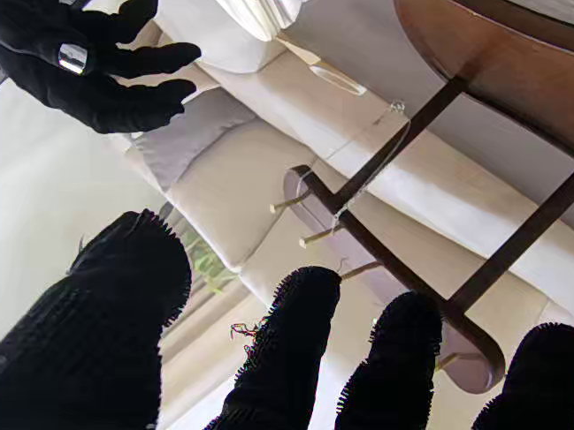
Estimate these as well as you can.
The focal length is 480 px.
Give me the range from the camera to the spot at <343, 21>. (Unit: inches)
Approximately 21.8 in.
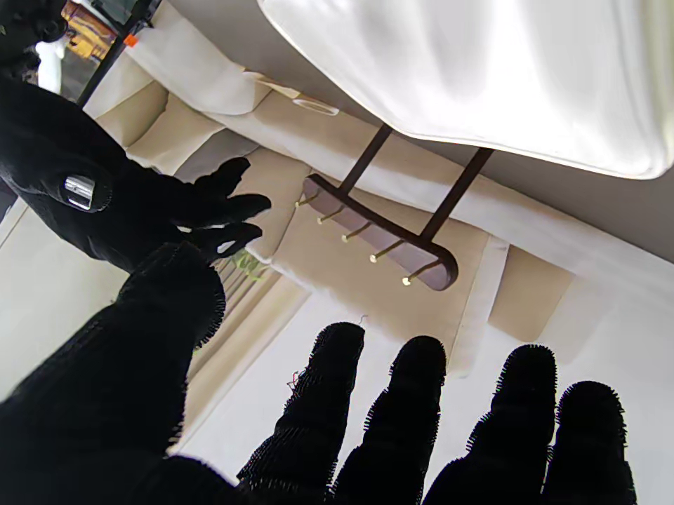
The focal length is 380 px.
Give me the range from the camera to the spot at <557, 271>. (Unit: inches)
Approximately 19.4 in.
